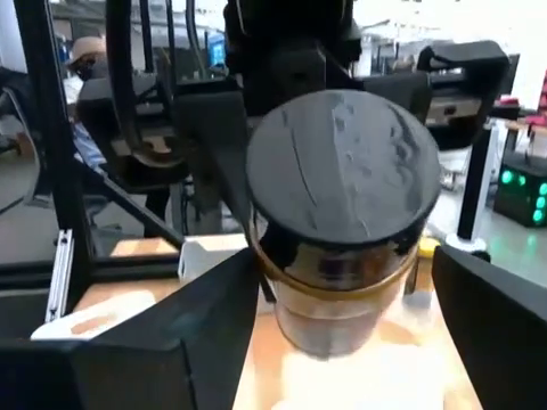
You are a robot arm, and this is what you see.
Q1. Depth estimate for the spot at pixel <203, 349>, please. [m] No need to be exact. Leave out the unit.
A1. 0.07

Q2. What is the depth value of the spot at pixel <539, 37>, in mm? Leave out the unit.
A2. 4093

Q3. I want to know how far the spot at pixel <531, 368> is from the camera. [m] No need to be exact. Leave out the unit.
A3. 0.06

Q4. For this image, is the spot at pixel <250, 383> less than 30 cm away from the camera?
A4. no

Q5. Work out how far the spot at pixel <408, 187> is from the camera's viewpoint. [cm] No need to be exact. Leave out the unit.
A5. 8

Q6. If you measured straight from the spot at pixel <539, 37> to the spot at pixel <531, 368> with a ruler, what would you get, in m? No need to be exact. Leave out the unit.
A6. 5.49

